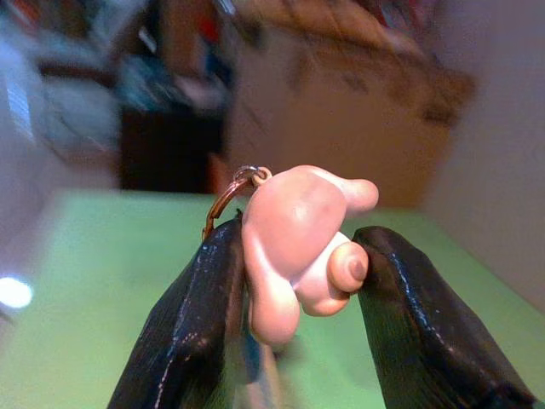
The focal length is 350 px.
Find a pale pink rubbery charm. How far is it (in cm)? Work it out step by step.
Location: (300, 260)
Opposite edges: (290, 338), (316, 168)
Size in pixels = √((316 − 290)² + (338 − 168)²) = 172 px
True size ≈ 4.4 cm
Depth = focal length × true size / size in pixels = 350 × 4.4 / 172 = 9.0 cm
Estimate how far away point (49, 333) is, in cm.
28.6
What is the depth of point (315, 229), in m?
0.09
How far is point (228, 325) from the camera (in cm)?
6.4
